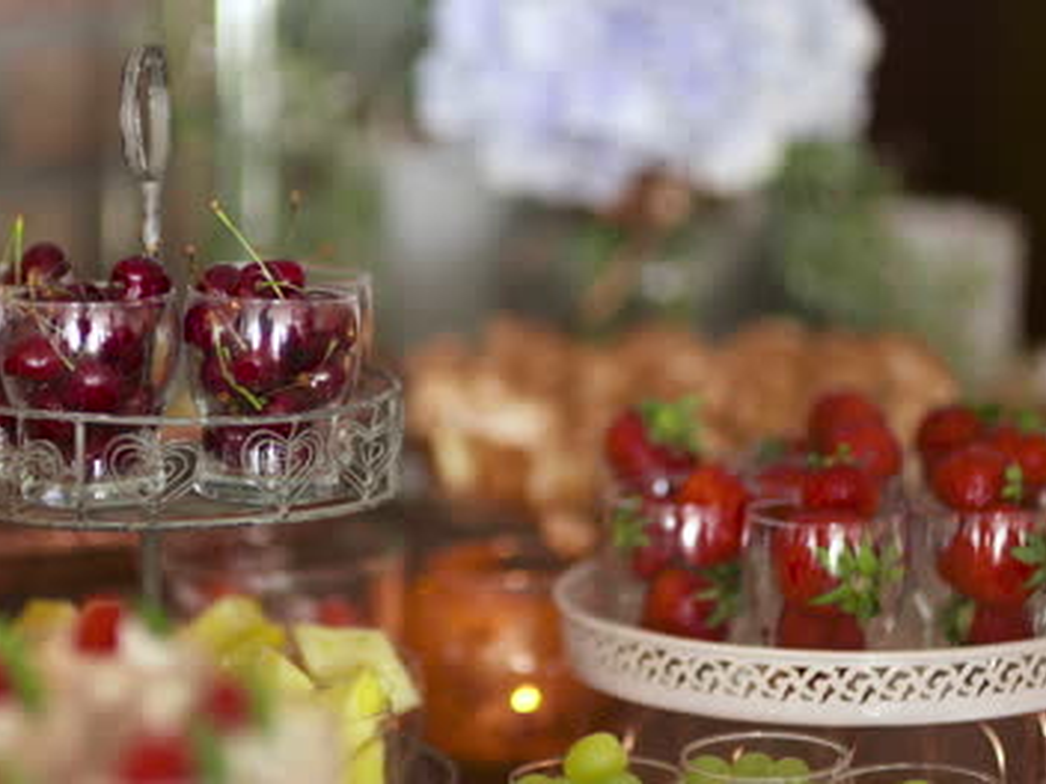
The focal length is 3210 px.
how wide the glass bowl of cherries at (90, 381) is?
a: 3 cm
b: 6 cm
b

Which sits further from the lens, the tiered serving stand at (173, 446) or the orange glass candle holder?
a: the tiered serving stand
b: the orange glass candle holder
b

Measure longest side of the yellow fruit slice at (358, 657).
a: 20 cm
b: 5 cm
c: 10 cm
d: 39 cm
b

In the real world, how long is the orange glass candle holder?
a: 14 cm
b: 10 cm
b

